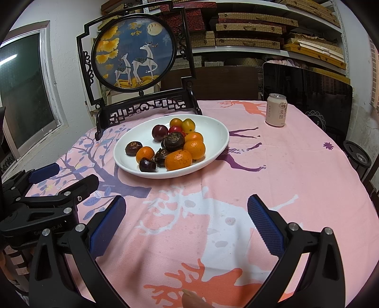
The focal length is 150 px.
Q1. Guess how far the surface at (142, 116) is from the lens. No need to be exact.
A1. ~530 millimetres

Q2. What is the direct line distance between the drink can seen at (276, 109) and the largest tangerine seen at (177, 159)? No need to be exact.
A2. ~316 millimetres

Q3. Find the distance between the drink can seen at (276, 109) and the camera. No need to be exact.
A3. ~339 millimetres

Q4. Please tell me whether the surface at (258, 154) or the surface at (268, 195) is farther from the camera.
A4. the surface at (258, 154)

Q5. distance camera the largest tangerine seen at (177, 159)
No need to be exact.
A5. ~228 millimetres

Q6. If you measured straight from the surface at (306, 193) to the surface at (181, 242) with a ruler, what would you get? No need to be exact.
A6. ~207 millimetres

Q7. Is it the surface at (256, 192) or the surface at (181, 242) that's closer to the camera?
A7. the surface at (181, 242)

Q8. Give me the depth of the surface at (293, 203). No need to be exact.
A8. ~168 millimetres

